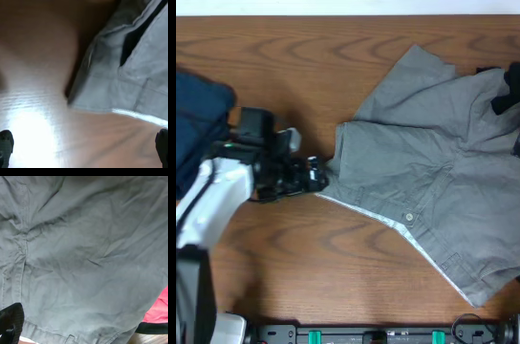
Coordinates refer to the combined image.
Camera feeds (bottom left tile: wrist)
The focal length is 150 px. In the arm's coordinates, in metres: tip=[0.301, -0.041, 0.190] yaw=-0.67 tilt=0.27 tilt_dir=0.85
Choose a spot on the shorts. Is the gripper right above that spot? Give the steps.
Shorts: pixel (88, 255)
Going straight down, the gripper lands at: (95, 262)
Error right in the picture ≈ -0.013 m
Error up in the picture ≈ 0.011 m
Picture right, in the arm's axes = (cos(yaw), sin(yaw)) = (cos(-0.67), sin(-0.67)) = (0.784, -0.621)
Picture up, in the arm's axes = (-sin(yaw), cos(yaw)) = (0.621, 0.784)
Move = error right × picture right + error up × picture up = -0.013 × (0.784, -0.621) + 0.011 × (0.621, 0.784) = (-0.003, 0.017) m
New position = tip + move = (0.301, -0.041) + (-0.003, 0.017) = (0.298, -0.024) m
Length of the move = √((-0.003)² + 0.017²) = 0.017 m
Lined up (within 0.02 m)? 0.017 < 0.02, so yes
